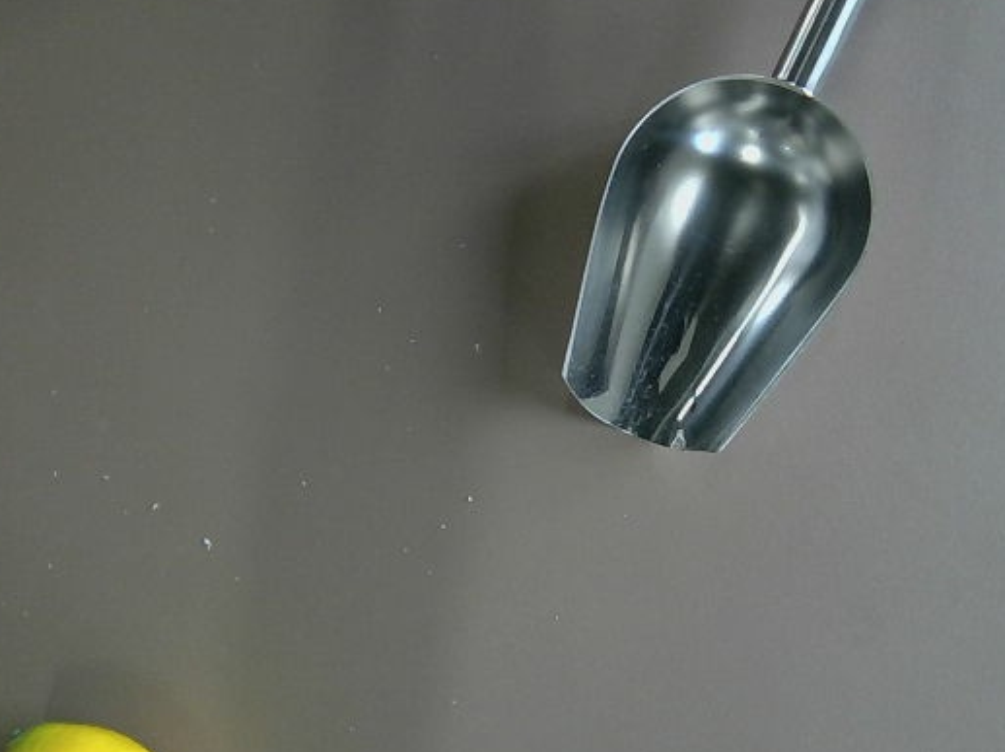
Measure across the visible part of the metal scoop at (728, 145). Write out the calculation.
Actual span ≈ 8.4 cm
Edge pixels: (641, 124), (867, 180)
Span in pixels = sqrt((867 - 641)^2 + (180 - 124)^2) = 233 px
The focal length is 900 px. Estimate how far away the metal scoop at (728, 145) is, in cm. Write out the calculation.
Depth = focal length * actual span / span in pixels = 900 * 8.4 / 233 = 32.4 cm
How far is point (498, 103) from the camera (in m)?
0.370
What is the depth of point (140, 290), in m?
0.377
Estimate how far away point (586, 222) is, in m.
0.371
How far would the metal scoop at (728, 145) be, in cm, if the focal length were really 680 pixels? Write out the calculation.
Depth = focal length * actual span / span in pixels = 680 * 8.4 / 233 = 24.5 cm
